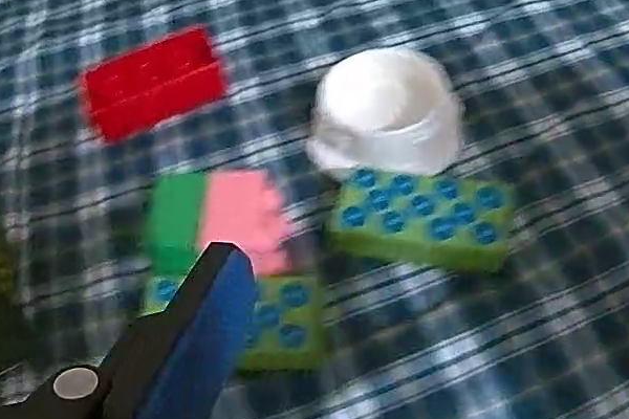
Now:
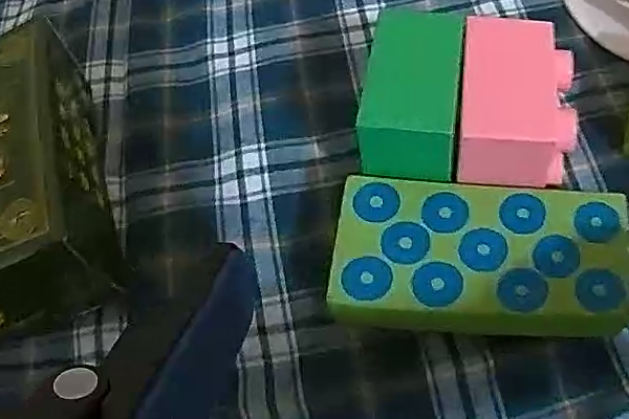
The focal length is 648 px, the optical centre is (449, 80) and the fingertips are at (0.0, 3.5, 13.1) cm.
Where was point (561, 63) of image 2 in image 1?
[270, 197]
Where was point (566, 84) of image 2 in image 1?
[284, 208]
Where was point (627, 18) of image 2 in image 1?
[347, 154]
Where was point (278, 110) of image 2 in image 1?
[122, 239]
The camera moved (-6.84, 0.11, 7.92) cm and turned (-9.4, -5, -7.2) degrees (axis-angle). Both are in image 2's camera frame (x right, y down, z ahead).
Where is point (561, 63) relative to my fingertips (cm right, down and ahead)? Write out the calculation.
Match in image 1: (270, 197)
Lens distortion: small
With the camera's turn undone = (270, 197) rotated by (9.4, 5, 7.2) degrees = (325, 69)
Parallax in x = 325 - 561 = -236 px
Pixels from centre = 325 - 449 = -124 px
Depth = (focal length * move right - pixels from centre * move ahead) / parallax = (648 * (-6.84) - (-124) * 7.92) / (-236) = (-4432.32 - (-982.08)) / (-236) = -3450.24 / (-236) = 14.6 cm
Right of the camera = (x - centre x) * depth / focal length = (561 - 449) * 14.6 / 648 = 2.5 cm
Down from the camera = (y - centre y) * depth / focal length = (63 - 80) * 14.6 / 648 = -0.4 cm
Offset = (right, down, depth) - fingertips = (2.5, -0.4, 14.6) - (0.0, 3.5, 13.1) = (2.5, -3.9, 1.5) cm
Between the fingers? no
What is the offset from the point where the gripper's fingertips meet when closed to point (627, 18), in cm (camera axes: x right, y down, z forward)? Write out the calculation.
Match in image 1: (347, 154)
Lens distortion: small
With the camera's turn undone = (347, 154) rotated by (9.4, 5, 7.2) degrees = (403, 38)
Parallax in x = 403 - 627 = -224 px
Pixels from centre = 403 - 449 = -46 px
Depth = (focal length * move right - pixels from centre * move ahead) / parallax = (648 * (-6.84) - (-46) * 7.92) / (-224) = (-4432.32 - (-364.32)) / (-224) = -4068 / (-224) = 18.2 cm
Right of the camera = (x - centre x) * depth / focal length = (627 - 449) * 18.2 / 648 = 5.0 cm
Down from the camera = (y - centre y) * depth / focal length = (18 - 80) * 18.2 / 648 = -1.7 cm
Offset = (right, down, depth) - fingertips = (5.0, -1.7, 18.2) - (0.0, 3.5, 13.1) = (5.0, -5.2, 5.1) cm
Between the fingers? no
